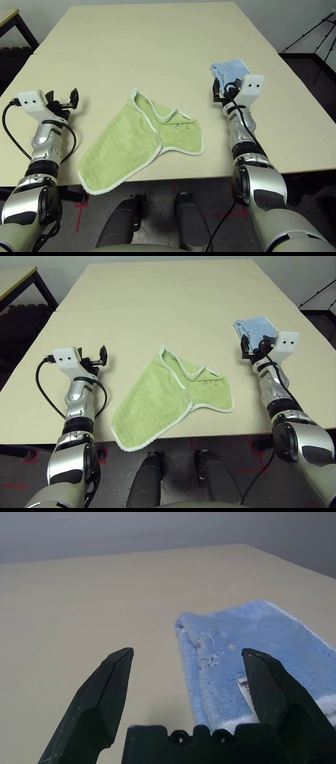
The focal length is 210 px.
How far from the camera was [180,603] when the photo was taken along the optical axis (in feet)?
1.181

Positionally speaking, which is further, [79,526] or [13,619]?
[79,526]

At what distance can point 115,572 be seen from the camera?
0.598 m

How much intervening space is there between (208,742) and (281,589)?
0.396m

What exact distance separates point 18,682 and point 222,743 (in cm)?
22.8

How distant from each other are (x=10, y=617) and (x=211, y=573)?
43.4cm

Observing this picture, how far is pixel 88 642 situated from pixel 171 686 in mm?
138

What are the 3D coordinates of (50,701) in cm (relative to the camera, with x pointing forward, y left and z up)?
(18.7, 10.4, -5.7)

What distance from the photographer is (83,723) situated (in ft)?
0.250

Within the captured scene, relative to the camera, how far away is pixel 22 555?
79.0cm

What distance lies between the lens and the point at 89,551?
0.814m

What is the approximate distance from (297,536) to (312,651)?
104.1 centimetres

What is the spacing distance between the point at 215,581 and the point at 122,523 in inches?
20.71

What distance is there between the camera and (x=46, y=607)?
395 mm

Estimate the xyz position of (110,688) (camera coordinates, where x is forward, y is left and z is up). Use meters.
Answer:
(0.091, 0.025, -0.022)

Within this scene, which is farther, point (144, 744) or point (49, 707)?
point (49, 707)

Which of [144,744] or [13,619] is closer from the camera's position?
[144,744]

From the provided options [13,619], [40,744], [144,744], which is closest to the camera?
[144,744]

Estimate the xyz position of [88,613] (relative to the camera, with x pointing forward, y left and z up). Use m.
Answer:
(0.356, 0.132, 0.044)

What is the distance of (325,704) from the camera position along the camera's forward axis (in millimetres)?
122

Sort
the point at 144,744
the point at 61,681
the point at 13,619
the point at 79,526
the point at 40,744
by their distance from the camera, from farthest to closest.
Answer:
the point at 79,526 > the point at 13,619 > the point at 61,681 > the point at 40,744 > the point at 144,744

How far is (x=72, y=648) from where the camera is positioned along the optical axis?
0.262 meters

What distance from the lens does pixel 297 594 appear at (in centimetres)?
35.5
